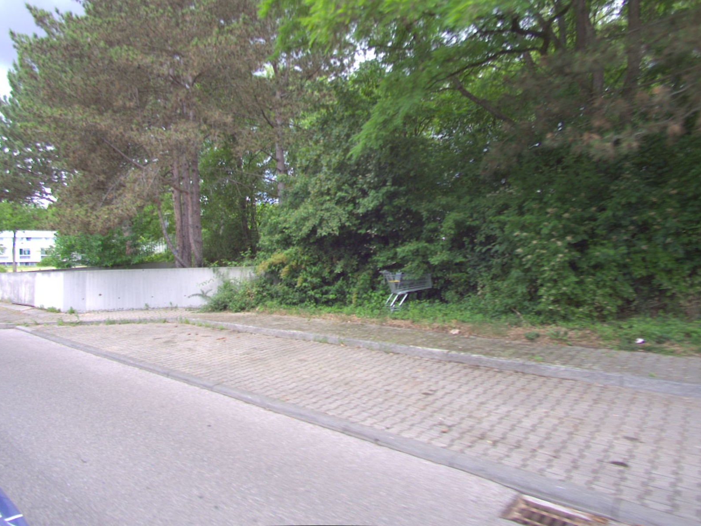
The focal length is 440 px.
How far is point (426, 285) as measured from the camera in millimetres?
10144

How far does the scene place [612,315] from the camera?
7.16 meters

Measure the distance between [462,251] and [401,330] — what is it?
2383mm

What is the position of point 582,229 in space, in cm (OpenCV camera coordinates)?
(369, -51, 720)

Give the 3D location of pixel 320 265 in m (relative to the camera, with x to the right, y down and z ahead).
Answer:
(-0.78, 0.06, 11.07)

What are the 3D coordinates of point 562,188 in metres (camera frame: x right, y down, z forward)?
(3.50, -1.19, 7.45)

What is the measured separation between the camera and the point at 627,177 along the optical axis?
756cm

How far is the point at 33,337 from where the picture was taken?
8.94 meters

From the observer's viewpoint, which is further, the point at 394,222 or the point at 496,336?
the point at 394,222

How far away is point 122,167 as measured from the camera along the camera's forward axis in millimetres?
12995

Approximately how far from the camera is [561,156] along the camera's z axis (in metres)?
9.19

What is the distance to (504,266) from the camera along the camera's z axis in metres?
8.65

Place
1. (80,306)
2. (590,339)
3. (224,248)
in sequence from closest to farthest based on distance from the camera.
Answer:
(590,339), (80,306), (224,248)

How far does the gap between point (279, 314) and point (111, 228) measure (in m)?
4.52

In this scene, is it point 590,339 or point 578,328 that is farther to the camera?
point 578,328

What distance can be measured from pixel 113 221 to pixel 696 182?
1109 centimetres

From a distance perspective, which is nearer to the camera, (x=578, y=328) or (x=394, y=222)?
(x=578, y=328)

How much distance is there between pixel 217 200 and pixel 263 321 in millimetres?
18112

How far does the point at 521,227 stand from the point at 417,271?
3.34 metres

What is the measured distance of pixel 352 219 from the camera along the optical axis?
9.94m

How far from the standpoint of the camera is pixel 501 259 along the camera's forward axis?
8.72 meters

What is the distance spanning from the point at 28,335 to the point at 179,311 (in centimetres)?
346

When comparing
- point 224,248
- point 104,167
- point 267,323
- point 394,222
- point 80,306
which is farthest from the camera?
point 224,248
